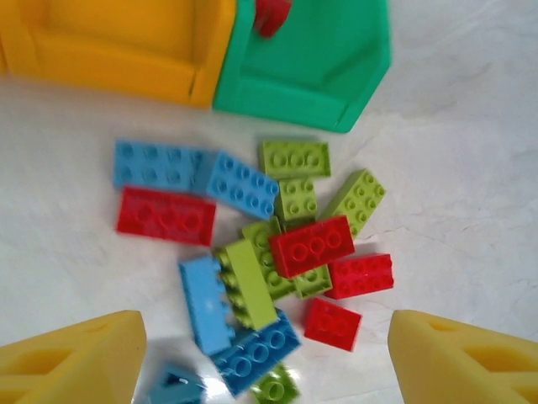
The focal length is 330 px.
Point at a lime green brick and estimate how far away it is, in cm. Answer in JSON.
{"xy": [361, 193], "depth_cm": 29.6}
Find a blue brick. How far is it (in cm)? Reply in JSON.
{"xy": [224, 178], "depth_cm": 22.6}
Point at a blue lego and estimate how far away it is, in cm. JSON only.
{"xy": [256, 351], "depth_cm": 24.6}
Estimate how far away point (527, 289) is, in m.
0.412
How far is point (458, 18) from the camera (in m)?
0.406
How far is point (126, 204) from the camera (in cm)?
21.6
